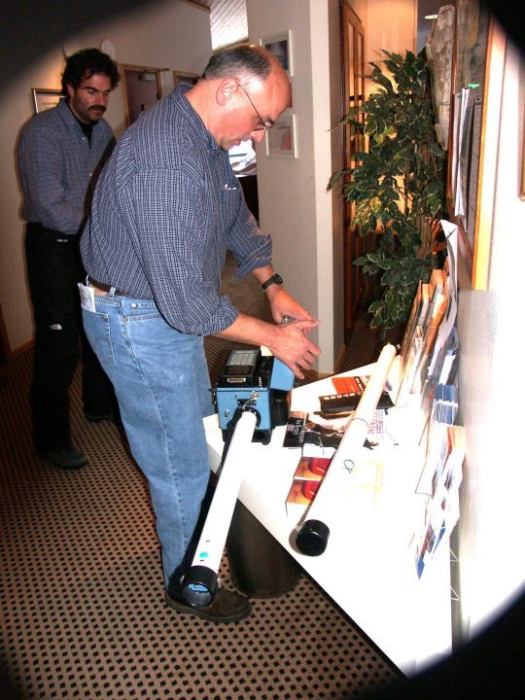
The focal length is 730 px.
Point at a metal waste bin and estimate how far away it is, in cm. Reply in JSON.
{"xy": [258, 558], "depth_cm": 236.2}
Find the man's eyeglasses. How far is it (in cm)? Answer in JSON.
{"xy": [259, 117], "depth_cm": 198.6}
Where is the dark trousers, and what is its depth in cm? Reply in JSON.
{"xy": [58, 339], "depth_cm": 309.9}
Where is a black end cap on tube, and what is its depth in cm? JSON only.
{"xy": [199, 586], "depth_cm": 149.5}
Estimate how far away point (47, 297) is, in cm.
305.3
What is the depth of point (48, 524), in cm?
292.8
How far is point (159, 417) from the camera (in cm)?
210.9
